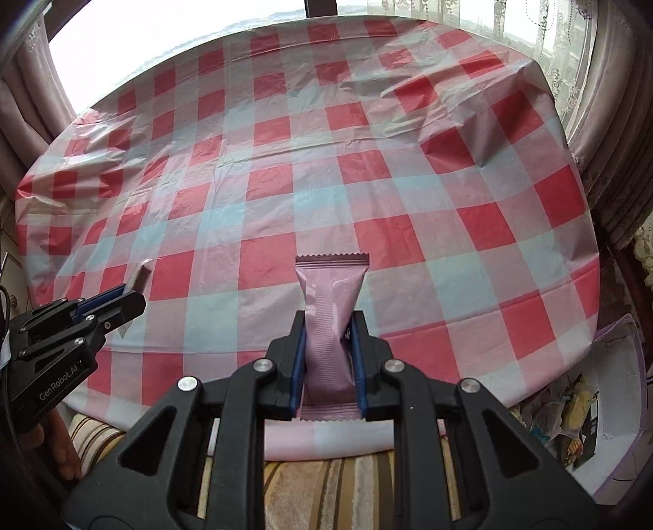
- Determine whether the spot at (392, 63) is positioned at a distance of less than 50 cm from the camera.
= yep
- Determine whether the pink snack packet @ (329, 322) is positioned at a distance of less than 7 cm from the camera.
= nope
- Determine whether the spot at (273, 275) is positioned at a distance of less than 9 cm from the camera.
= nope
- Determine whether the spot at (424, 376) is positioned at a distance of less than 14 cm from the camera.
= yep
- Determine whether the spot at (206, 206) is positioned at a distance of less than 56 cm from the camera.
= yep
